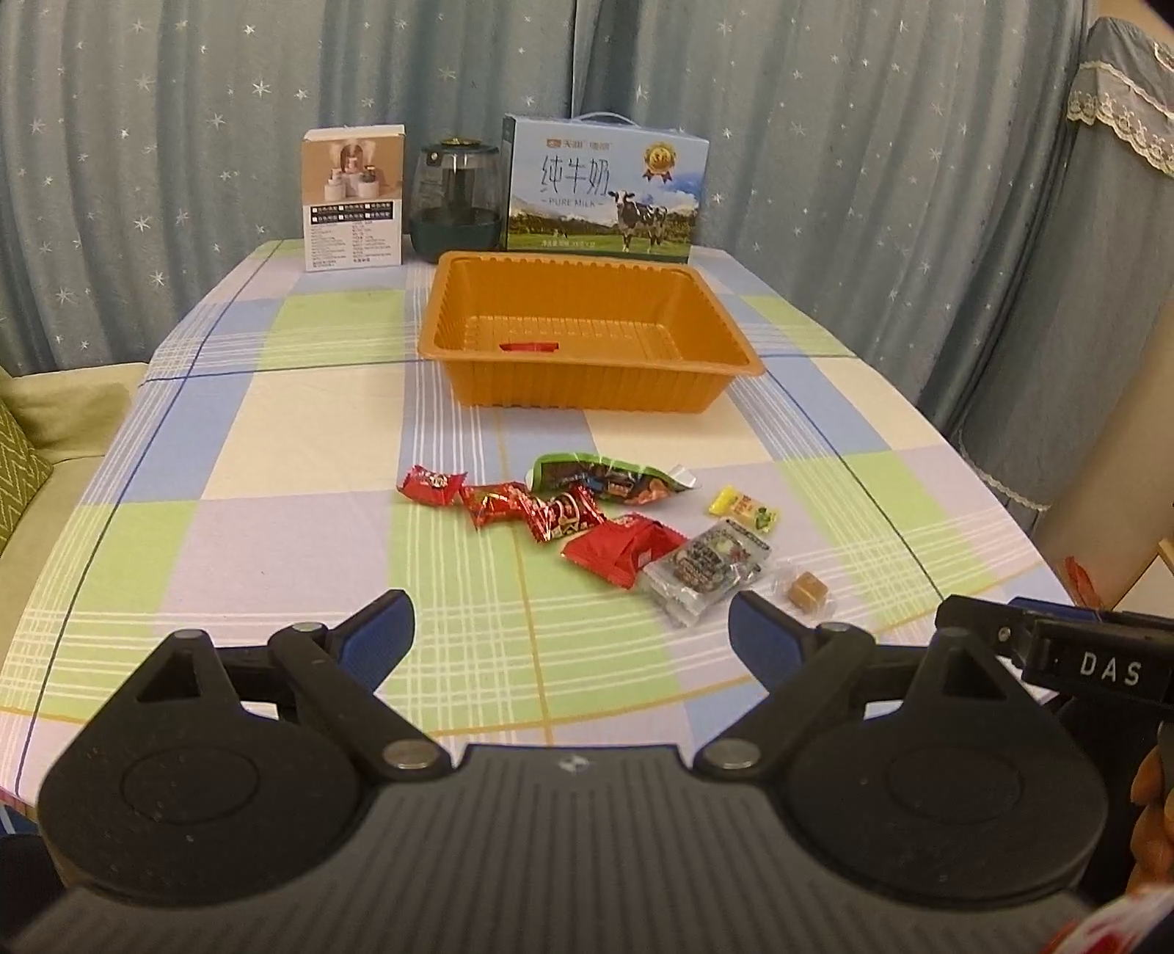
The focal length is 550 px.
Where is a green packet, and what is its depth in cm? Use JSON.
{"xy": [617, 481], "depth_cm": 35.8}
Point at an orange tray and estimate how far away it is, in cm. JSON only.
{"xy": [642, 336], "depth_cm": 56.5}
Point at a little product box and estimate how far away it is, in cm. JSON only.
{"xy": [352, 170], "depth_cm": 58.0}
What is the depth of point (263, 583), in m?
0.282
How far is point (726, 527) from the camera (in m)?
0.339
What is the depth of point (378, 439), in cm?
39.6
